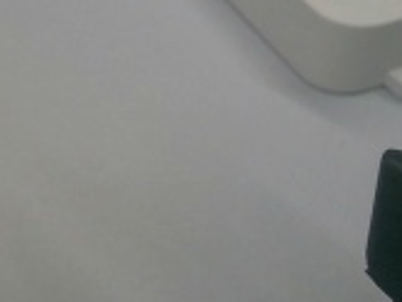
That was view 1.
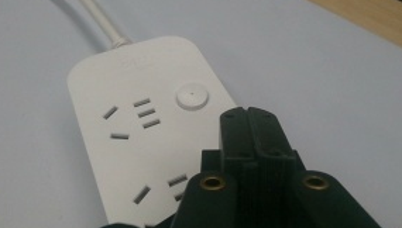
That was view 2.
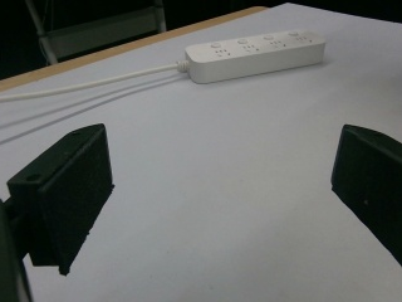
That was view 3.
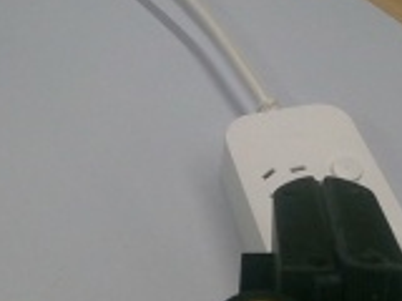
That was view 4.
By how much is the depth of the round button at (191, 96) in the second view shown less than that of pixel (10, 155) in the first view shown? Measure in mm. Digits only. 42
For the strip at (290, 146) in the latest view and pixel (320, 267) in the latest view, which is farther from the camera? strip at (290, 146) in the latest view
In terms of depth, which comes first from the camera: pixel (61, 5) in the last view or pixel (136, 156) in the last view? pixel (136, 156) in the last view
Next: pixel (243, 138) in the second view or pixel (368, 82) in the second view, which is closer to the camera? pixel (243, 138) in the second view
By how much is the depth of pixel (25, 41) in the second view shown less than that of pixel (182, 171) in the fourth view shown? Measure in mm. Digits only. 84
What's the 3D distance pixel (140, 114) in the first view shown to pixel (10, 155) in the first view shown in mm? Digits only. 51
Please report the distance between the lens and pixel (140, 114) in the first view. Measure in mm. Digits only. 201
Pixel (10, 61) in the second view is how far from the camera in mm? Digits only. 195
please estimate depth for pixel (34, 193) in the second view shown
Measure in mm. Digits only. 145
